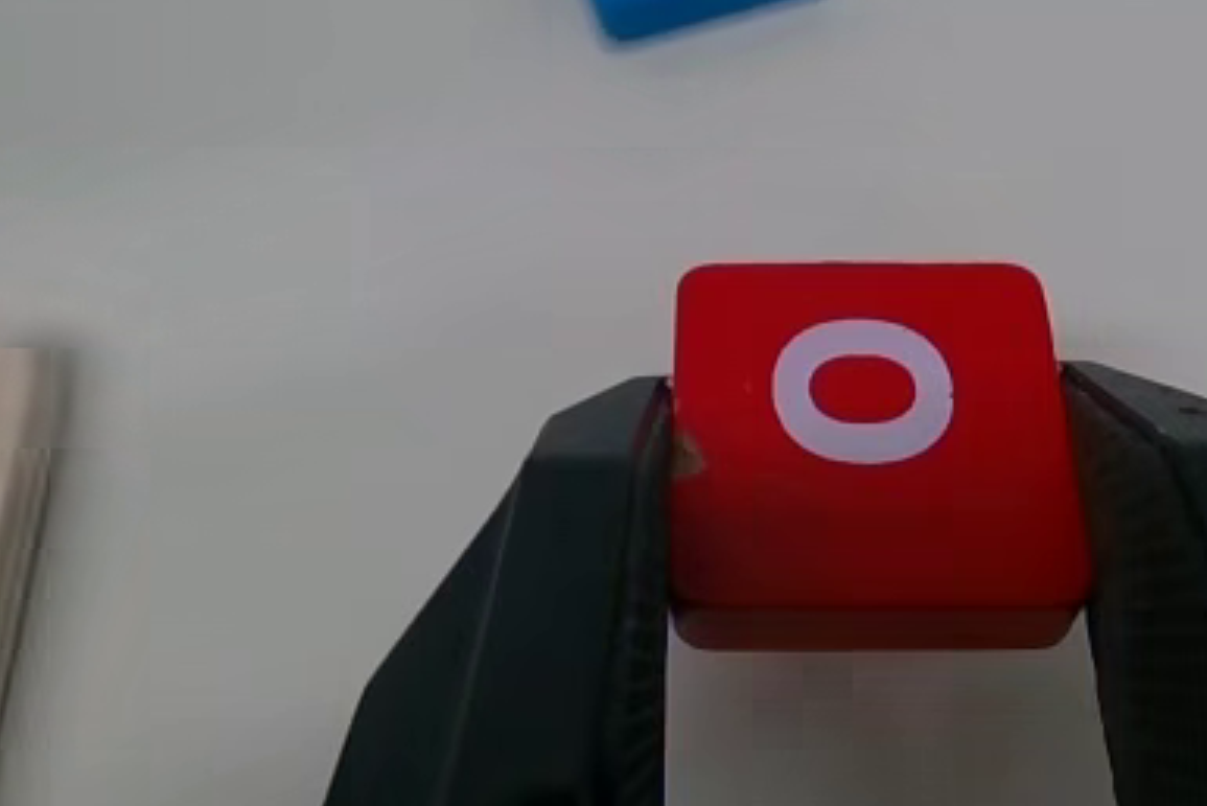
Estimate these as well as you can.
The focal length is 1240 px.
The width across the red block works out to 1 inch.
